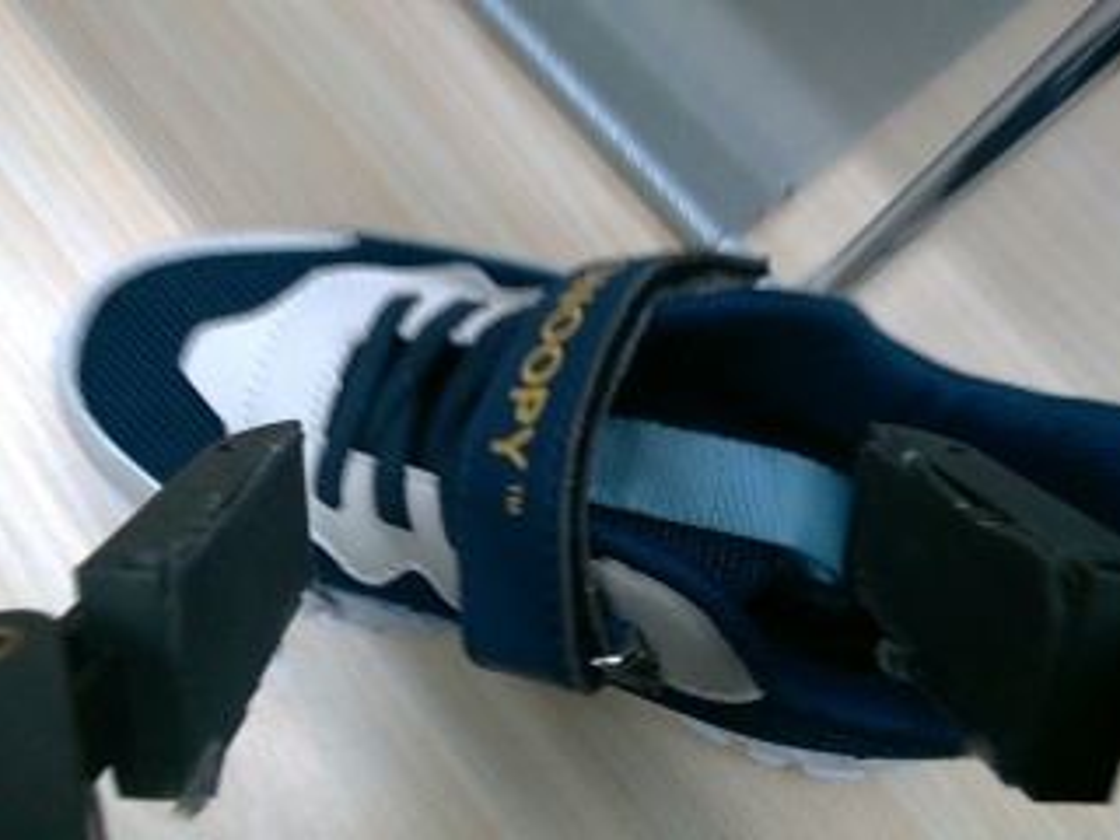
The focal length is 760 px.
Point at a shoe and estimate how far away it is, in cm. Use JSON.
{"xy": [582, 432], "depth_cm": 10.2}
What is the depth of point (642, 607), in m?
0.11
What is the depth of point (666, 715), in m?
0.19
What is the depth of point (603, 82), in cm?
22.2
